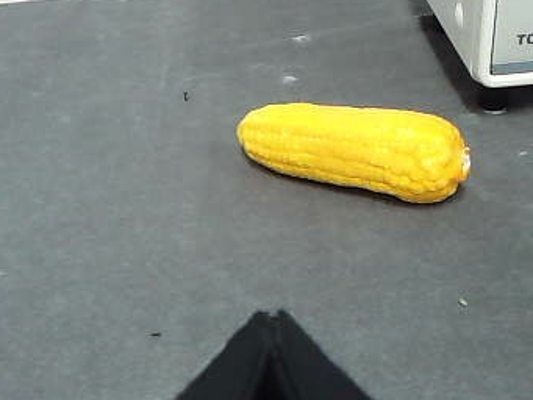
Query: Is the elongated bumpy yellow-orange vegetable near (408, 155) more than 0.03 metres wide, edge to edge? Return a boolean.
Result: true
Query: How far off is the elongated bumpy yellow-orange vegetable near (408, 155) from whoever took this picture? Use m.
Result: 0.348 metres
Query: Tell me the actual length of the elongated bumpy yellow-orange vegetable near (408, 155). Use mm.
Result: 129 millimetres
